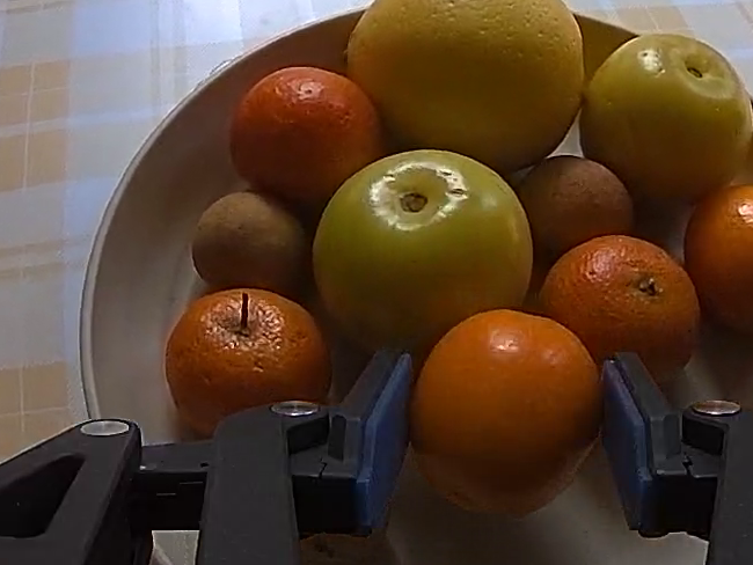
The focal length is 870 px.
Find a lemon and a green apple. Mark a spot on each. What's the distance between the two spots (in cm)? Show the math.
Lemon: at (462, 53), depth ~ 20.8 cm
Green apple: at (424, 241), depth ~ 17.5 cm
Difference in the image plane ~ 4.3 cm
Depth difference = 20.8 - 17.5 = 3.3 cm
Distance = sqrt(difference in the image plane**2 + depth difference**2) = sqrt(4.3**2 + 3.3**2) = 5.4 cm
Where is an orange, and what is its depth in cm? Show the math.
Location: (507, 393)
Edges: (480, 511), (529, 316)
Size in pixels = sqrt((529 - 480)**2 + (511 - 316)**2) = 201 px
Real size ~ 3.4 cm
Distance = focal length * real size / size in pixels = 870 * 3.4 / 201 = 14.7 cm
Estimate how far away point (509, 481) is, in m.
0.135
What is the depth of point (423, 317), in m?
0.174
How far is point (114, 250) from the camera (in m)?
0.181
